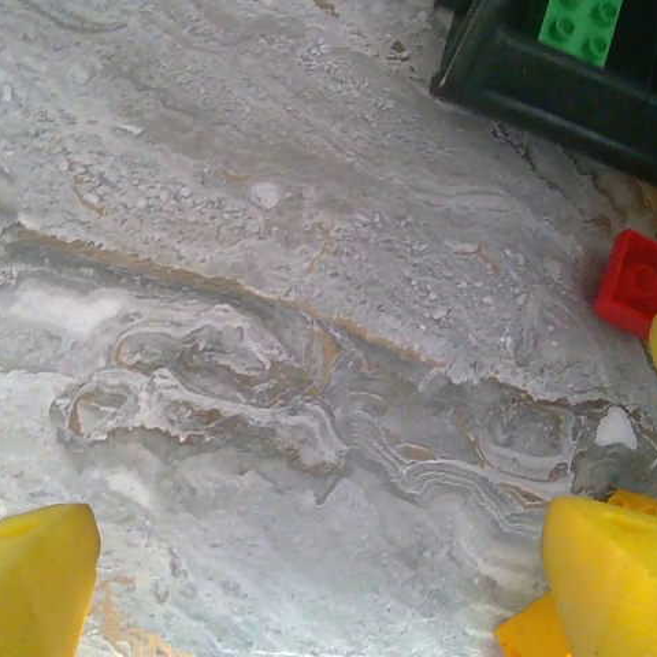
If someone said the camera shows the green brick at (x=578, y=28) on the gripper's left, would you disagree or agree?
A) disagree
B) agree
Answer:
A
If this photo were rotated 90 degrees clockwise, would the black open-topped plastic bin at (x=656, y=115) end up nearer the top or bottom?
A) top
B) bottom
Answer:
B
